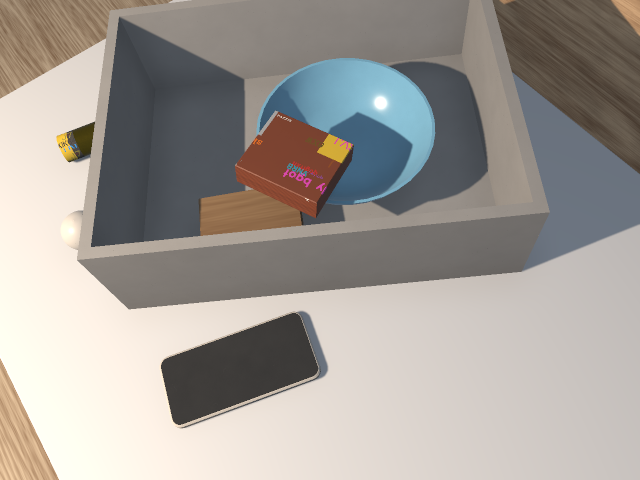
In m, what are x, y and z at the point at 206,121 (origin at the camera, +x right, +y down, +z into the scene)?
(-0.135, -0.141, 0.732)

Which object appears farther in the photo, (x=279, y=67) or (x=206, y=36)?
(x=279, y=67)

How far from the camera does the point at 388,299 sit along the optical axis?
61.1cm

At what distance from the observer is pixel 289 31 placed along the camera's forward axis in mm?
693

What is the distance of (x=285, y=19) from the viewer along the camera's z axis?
67.8cm

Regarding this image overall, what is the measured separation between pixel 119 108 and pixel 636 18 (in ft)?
2.066

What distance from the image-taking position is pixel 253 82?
2.471 ft

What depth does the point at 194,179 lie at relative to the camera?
0.696 meters

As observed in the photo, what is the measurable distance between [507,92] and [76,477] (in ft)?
1.736

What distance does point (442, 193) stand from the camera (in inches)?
25.85

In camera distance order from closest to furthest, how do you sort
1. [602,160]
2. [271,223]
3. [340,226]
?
[340,226]
[271,223]
[602,160]

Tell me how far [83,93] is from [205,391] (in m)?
0.427

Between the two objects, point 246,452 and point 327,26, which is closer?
point 246,452

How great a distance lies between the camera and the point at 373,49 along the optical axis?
72.6 cm

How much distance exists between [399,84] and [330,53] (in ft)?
0.384

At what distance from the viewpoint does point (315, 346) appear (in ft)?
1.957

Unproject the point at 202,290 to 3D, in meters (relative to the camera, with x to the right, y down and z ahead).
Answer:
(-0.115, 0.049, 0.602)
